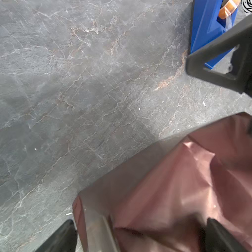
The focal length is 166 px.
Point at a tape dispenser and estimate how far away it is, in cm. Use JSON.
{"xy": [208, 23], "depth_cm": 29.6}
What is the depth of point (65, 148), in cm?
18.6
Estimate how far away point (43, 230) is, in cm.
16.2
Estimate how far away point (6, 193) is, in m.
0.155
